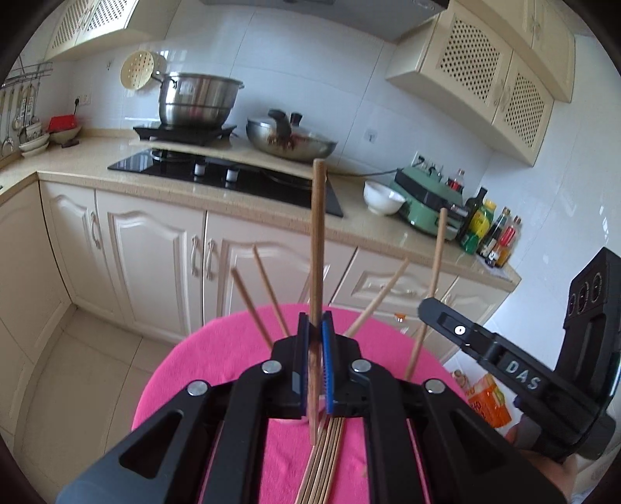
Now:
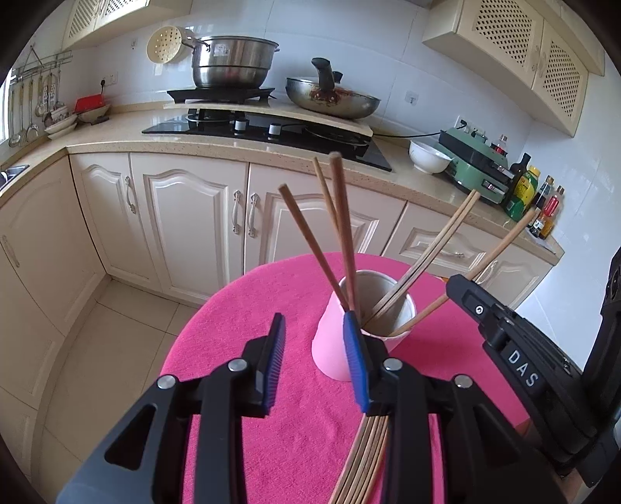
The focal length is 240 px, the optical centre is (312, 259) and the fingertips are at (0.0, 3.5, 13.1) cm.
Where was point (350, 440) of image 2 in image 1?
[300, 473]
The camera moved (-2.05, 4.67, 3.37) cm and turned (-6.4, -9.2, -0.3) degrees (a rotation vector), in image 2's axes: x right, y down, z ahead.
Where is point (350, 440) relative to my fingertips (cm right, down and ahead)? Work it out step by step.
Match in image 1: (300, 473)
Lens distortion: too large to triangulate
Estimated depth ≈ 19.6 cm
Right of the camera ≈ 4.0 cm
Down from the camera ≈ 18.9 cm
Offset = (right, down, depth) − fingertips = (4.0, 18.9, 19.6) − (0.0, 3.5, 13.1) = (4.0, 15.4, 6.5) cm
Would closing now pinch that exact spot? no
